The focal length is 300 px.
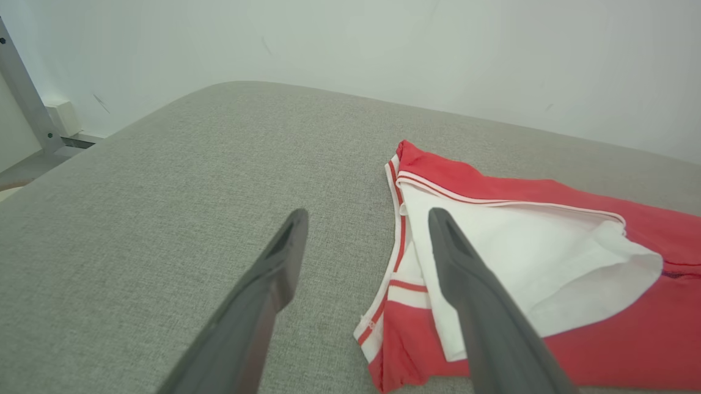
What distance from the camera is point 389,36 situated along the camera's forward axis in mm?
566

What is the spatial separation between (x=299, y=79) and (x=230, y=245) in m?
0.521

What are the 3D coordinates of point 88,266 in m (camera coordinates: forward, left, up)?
(0.186, 0.167, -0.044)

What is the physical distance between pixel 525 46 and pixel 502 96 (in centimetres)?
9.5

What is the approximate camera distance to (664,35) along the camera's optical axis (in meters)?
0.468

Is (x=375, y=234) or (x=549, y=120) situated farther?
(x=549, y=120)

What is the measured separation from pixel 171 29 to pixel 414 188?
0.677 metres

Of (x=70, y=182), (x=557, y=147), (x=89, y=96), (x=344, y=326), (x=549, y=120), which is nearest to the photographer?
(x=344, y=326)

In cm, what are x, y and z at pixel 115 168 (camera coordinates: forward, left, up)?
(26.6, 20.9, 2.5)

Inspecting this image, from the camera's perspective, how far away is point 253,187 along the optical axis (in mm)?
248

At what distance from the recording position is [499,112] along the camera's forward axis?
0.598m

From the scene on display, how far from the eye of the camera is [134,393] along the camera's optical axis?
139 millimetres

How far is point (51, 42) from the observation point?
68.8 centimetres

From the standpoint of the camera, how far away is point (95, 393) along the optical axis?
137 millimetres

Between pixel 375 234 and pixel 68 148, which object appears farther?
pixel 68 148

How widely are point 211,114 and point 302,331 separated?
0.297m

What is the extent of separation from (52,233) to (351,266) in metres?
0.213

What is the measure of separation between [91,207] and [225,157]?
10.8 centimetres

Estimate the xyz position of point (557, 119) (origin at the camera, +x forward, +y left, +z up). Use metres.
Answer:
(0.582, -0.427, 0.161)

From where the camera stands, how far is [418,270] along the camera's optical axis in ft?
0.579

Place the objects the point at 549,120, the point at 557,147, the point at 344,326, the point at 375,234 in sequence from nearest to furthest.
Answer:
the point at 344,326 → the point at 375,234 → the point at 557,147 → the point at 549,120

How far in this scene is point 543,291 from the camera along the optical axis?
0.154 meters

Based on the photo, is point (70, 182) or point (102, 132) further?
point (102, 132)
